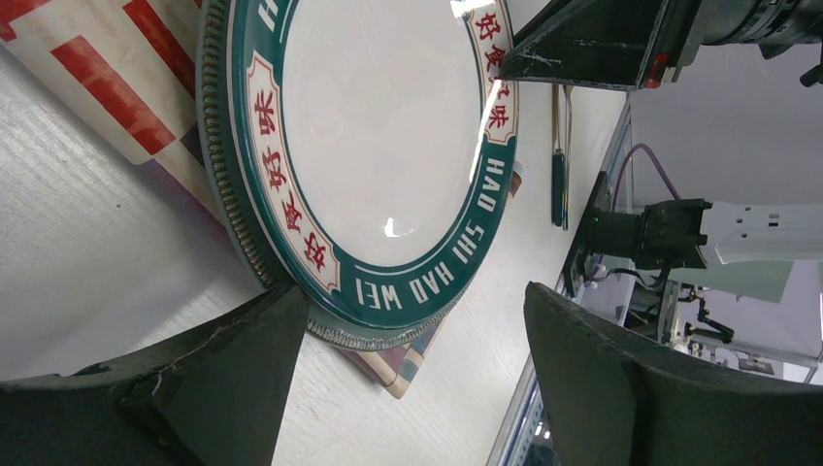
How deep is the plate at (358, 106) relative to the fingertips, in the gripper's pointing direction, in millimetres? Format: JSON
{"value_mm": 78}

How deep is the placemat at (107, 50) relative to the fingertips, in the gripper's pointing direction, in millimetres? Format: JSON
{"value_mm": 24}

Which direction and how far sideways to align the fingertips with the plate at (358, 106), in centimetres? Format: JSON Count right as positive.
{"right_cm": -2.4}

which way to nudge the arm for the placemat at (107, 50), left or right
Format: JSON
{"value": "left"}

